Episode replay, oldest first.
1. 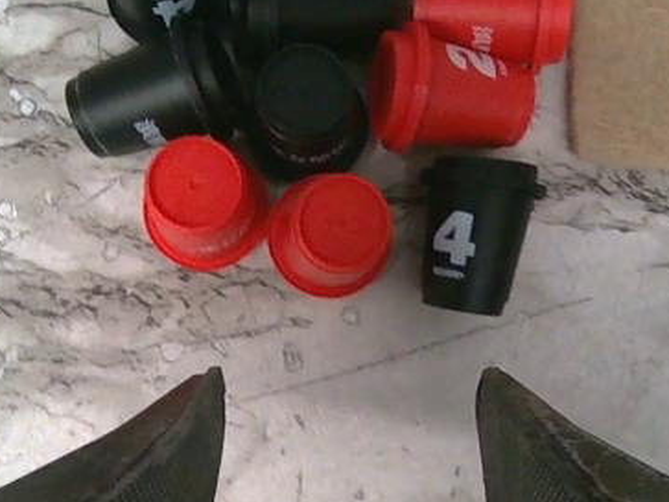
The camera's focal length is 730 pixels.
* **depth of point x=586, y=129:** 22.4cm.
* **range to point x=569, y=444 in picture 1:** 10.0cm.
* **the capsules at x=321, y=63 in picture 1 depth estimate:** 19.0cm.
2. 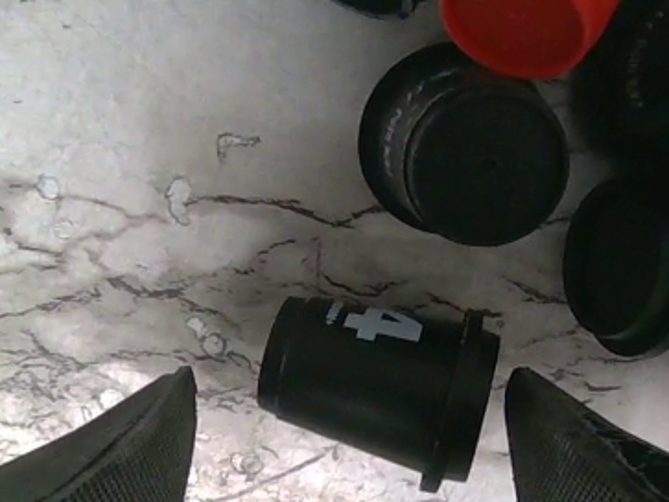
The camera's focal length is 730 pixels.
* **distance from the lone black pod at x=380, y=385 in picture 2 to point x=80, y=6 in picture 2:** 9.4cm.
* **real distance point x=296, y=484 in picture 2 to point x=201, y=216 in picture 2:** 6.6cm.
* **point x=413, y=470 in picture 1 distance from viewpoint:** 21.6cm.
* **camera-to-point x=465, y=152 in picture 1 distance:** 22.9cm.
